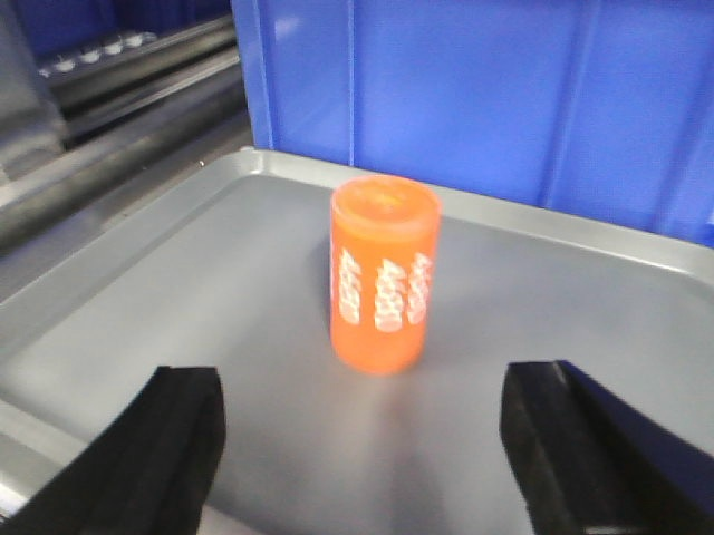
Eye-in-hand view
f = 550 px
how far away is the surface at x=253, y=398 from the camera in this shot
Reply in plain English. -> Roughly 9.8 inches.
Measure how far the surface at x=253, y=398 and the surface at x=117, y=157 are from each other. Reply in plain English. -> It's about 9.5 inches.
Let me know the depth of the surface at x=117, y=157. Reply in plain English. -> 15.9 inches or so.
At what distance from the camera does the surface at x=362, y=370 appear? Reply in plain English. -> 10.3 inches.
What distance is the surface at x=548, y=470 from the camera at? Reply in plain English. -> It's roughly 3.2 inches from the lens.
